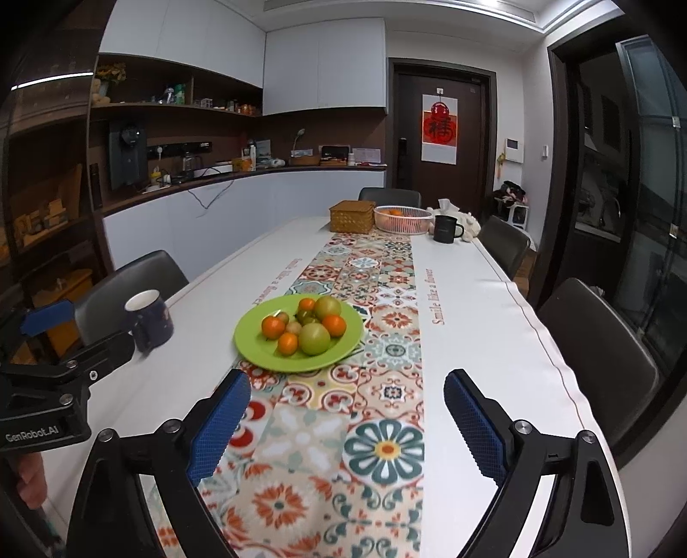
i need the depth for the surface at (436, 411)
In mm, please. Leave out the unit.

305

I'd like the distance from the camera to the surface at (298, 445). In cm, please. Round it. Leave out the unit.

26

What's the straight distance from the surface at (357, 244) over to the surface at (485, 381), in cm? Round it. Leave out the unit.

65

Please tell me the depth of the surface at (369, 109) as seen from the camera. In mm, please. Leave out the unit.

1669

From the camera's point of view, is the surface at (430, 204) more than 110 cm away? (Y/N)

Y

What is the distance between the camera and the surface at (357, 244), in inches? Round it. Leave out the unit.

35

